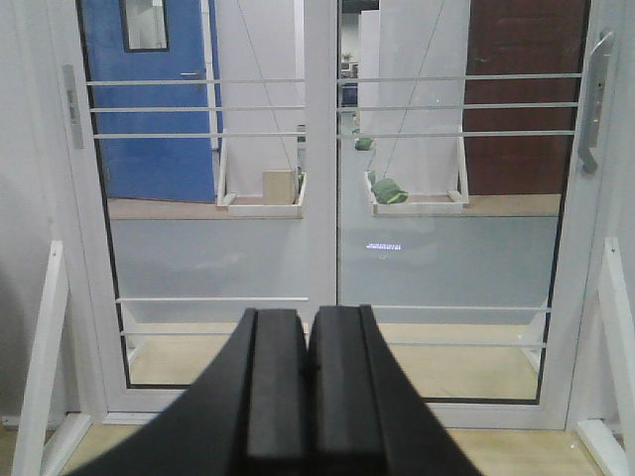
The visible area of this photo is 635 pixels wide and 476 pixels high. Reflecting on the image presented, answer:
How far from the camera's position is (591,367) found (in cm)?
134.2

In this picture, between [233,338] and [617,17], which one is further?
[617,17]

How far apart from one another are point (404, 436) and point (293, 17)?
1212 mm

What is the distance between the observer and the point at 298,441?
0.245 ft

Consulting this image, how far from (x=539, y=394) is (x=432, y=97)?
2.878 ft

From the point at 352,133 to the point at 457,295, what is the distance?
522 mm

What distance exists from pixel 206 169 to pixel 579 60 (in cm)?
93.6

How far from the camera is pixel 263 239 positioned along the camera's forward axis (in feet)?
4.335

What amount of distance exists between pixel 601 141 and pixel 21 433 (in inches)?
59.60

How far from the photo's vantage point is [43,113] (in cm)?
121.8

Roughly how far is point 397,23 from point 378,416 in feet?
3.940

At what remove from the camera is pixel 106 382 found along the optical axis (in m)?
1.431

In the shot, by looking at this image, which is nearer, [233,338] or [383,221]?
[233,338]

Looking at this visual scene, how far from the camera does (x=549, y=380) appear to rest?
4.482 ft

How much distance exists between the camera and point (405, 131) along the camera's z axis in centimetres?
122.1

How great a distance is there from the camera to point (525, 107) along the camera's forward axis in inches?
46.47

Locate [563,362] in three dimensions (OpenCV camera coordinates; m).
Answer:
(0.688, 0.389, 1.348)

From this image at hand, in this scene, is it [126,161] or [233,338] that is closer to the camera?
[233,338]

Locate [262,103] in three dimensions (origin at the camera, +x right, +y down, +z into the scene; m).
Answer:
(-0.113, -0.286, 1.225)

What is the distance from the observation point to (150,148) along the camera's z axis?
4.205 ft

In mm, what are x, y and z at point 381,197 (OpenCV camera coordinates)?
(190, -53, 1273)
